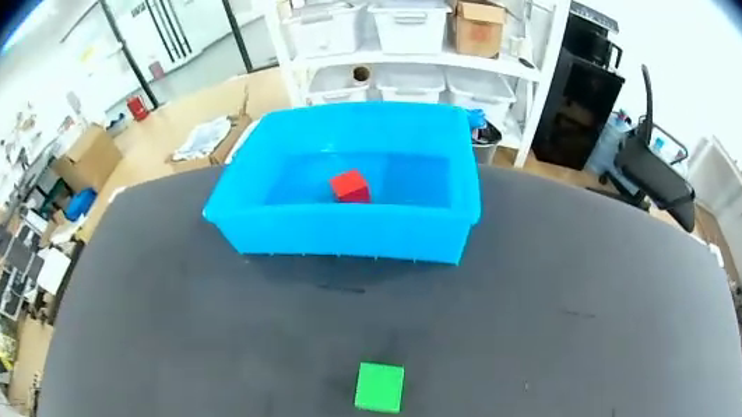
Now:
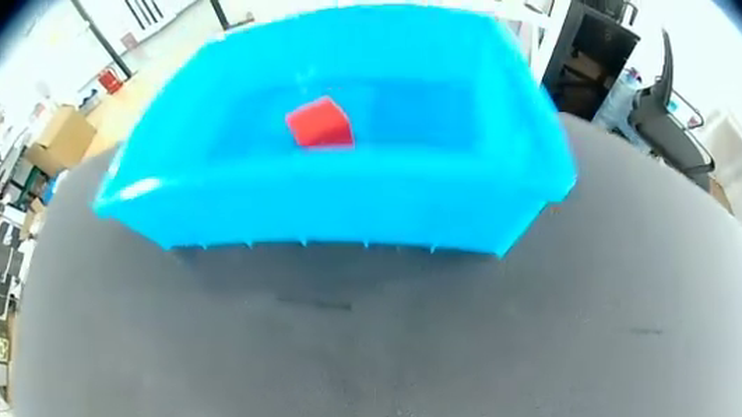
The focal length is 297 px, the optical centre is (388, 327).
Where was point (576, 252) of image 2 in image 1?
[511, 264]
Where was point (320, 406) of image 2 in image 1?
[343, 350]
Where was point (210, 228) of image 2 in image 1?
[282, 241]
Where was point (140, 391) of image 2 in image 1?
[207, 346]
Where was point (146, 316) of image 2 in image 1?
[220, 297]
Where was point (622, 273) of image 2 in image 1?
[549, 277]
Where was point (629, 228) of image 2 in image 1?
[559, 248]
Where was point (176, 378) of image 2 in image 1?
[242, 336]
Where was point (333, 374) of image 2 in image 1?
[353, 331]
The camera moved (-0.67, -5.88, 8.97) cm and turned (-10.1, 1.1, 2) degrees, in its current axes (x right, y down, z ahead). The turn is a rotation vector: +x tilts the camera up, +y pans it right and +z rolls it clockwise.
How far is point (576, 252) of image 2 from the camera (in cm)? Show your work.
Same point in image 1: (511, 264)
Lens distortion: too large to triangulate
Estimated depth ~ 14.4 cm
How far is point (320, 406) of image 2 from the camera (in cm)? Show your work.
Same point in image 1: (343, 350)
Lens distortion: small
Corrected for the turn = (343, 350) rotated by (10.1, -1.1, -2) degrees = (337, 299)
Parallax in y = 299 - 406 = -107 px
Pixels from centre = 299 - 327 = -28 px
Depth = (focal length * move down - pixels from centre * move ahead) / parallax = (297 * (-5.88) - (-28) * 8.97) / (-107) = (-1746.36 - (-251.16)) / (-107) = -1495.2 / (-107) = 14.0 cm
